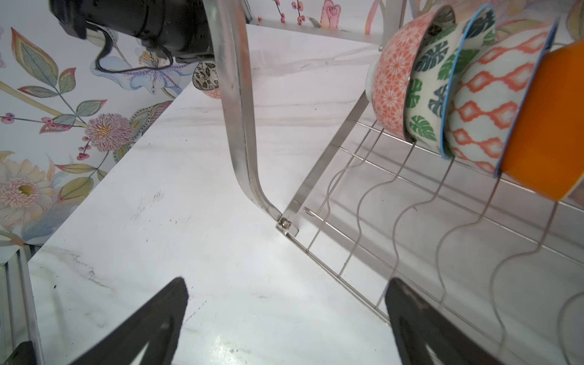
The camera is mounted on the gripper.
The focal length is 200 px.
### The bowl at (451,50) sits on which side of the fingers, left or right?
Right.

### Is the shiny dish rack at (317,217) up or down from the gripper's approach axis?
Down.

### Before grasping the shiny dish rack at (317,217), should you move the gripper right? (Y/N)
Y.

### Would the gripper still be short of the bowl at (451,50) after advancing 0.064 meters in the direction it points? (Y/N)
Y.

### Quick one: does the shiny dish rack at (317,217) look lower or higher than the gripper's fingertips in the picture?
Higher.

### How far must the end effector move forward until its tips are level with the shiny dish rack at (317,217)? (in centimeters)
~15.4 centimeters.

